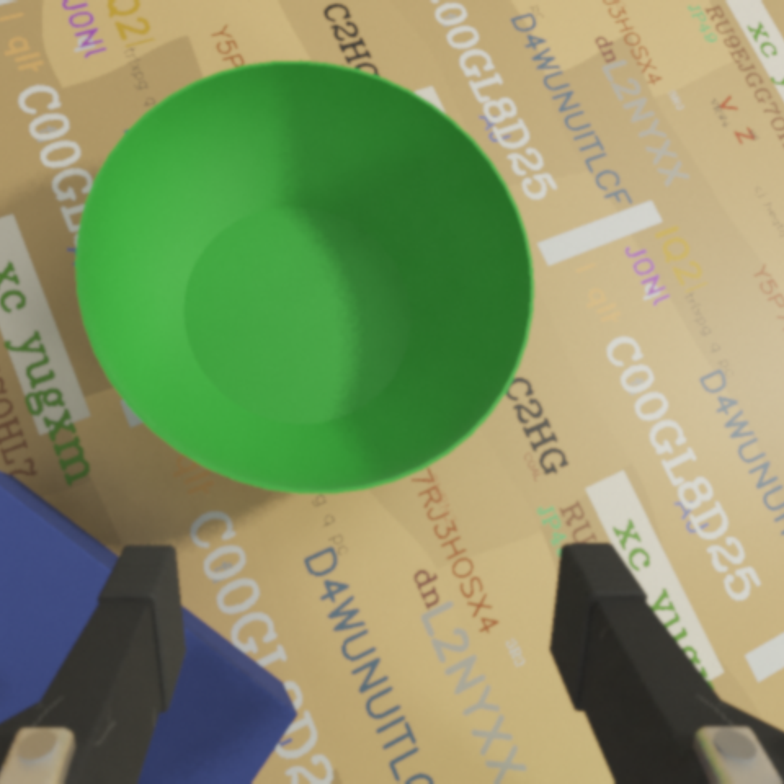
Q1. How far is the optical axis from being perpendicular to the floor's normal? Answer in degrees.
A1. 71

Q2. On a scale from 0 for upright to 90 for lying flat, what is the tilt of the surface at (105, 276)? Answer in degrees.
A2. 24

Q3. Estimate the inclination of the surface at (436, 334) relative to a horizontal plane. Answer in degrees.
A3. 45

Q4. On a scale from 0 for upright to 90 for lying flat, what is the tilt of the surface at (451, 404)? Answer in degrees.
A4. 31

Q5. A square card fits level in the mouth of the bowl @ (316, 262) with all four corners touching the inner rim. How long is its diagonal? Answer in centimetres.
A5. 12.5

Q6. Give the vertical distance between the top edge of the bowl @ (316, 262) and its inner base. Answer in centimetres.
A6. 4.1

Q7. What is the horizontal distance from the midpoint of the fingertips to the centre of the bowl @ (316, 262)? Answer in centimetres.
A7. 8.7

